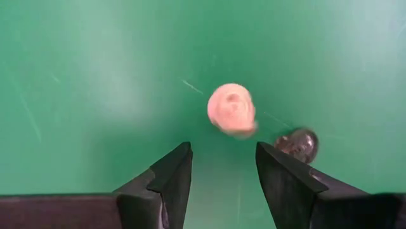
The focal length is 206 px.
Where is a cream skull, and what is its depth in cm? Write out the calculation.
Pixel: (231, 109)
Edge pixels: (227, 83), (234, 136)
Span in pixels = sqrt((234 - 227)**2 + (136 - 83)**2) = 53 px
Real span ~ 3.1 cm
Depth = focal length * real span / span in pixels = 206 * 3.1 / 53 = 12.0 cm
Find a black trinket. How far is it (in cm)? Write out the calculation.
Pixel: (297, 143)
Edge pixels: (285, 134), (317, 151)
Span in pixels = sqrt((317 - 285)**2 + (151 - 134)**2) = 36 px
Real span ~ 2.1 cm
Depth = focal length * real span / span in pixels = 206 * 2.1 / 36 = 12.0 cm
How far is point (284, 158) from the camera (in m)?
0.084
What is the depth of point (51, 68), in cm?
10.6
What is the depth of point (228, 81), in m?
0.117
